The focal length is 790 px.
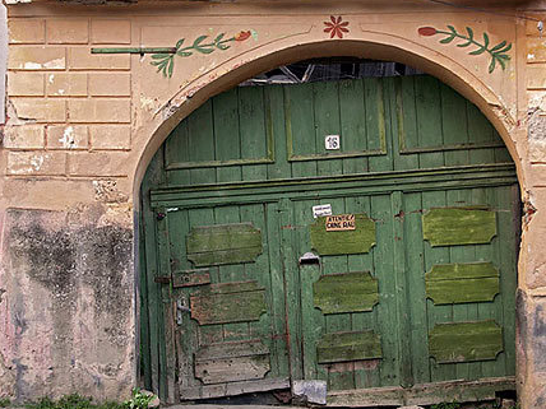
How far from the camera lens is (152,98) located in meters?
6.13

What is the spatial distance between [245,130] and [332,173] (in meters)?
0.81

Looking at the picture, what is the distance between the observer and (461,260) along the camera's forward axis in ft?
21.6

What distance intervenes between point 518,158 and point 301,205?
70.9 inches

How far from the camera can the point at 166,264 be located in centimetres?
662

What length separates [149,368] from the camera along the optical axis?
661 centimetres

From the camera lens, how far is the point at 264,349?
6666mm

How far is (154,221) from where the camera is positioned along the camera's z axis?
6.61 metres

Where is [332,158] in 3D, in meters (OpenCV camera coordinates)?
(0.50, -0.39, 6.63)

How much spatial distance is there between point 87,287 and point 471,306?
10.3 feet

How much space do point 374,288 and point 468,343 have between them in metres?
0.91

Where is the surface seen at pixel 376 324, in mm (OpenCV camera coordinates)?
(875, 1009, 6634)

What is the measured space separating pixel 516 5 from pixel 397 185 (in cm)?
170

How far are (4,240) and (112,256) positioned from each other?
84cm

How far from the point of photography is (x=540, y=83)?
6.02 m

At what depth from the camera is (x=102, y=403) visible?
6.08 metres

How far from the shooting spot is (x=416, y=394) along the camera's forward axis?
21.7 feet

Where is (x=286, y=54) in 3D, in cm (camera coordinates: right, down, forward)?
(11, -119, 624)
